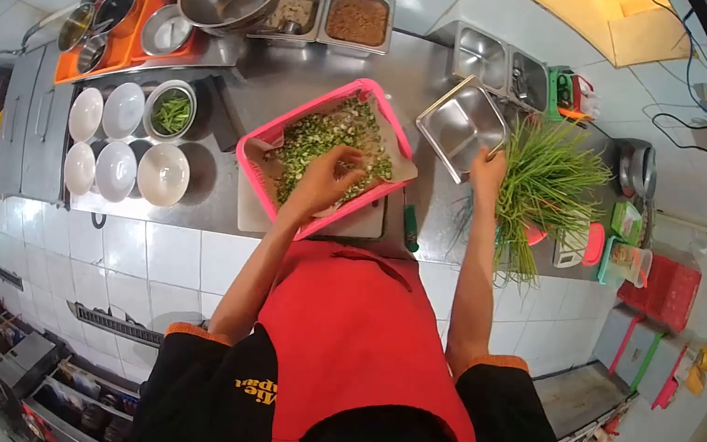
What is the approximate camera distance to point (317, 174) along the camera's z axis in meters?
0.437

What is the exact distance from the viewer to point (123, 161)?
557 mm

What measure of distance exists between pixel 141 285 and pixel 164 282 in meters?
0.205

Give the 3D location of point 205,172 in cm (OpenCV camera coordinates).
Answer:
(-36.2, -12.5, 63.5)

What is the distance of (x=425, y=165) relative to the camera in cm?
70.4

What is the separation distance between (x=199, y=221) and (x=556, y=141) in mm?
912

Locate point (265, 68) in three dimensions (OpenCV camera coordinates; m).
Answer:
(-0.217, -0.395, 0.635)

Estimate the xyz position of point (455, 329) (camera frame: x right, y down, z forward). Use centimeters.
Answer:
(18.6, 19.1, 46.5)

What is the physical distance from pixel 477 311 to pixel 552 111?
59.9 cm

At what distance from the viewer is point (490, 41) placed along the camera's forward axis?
0.603 metres

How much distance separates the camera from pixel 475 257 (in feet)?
1.530

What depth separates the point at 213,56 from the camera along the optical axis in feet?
1.856

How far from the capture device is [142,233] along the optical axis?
1461 millimetres

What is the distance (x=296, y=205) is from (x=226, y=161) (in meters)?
0.328

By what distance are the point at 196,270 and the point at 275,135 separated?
51.13 inches

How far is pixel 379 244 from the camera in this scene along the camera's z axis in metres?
0.716

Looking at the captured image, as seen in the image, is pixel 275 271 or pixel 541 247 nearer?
pixel 275 271

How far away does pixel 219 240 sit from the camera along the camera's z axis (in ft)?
4.874

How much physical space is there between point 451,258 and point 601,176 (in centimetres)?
48.3
